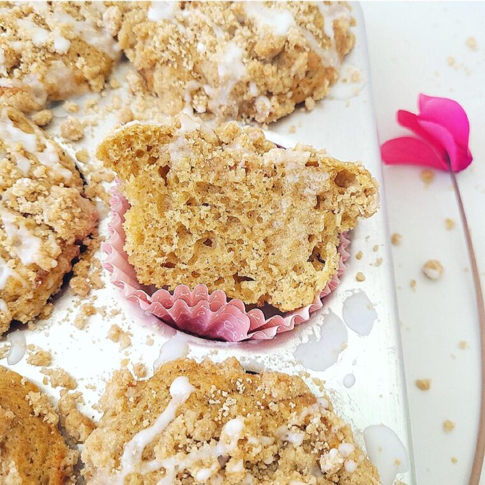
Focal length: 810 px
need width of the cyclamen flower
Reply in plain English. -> Edge to edge, the cyclamen flower spans 0.030 metres.
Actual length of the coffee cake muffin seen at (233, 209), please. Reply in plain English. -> From one end to the other, the coffee cake muffin seen at (233, 209) is roughly 0.067 metres.
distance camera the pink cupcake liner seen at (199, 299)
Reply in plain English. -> From the lens, the pink cupcake liner seen at (199, 299) is about 0.212 metres away.
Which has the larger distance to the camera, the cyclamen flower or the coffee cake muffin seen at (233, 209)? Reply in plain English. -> Of the cyclamen flower and the coffee cake muffin seen at (233, 209), the more remote from the camera is the cyclamen flower.
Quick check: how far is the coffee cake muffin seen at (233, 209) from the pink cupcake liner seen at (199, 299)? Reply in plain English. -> The distance separating the coffee cake muffin seen at (233, 209) and the pink cupcake liner seen at (199, 299) is roughly 0.025 metres.
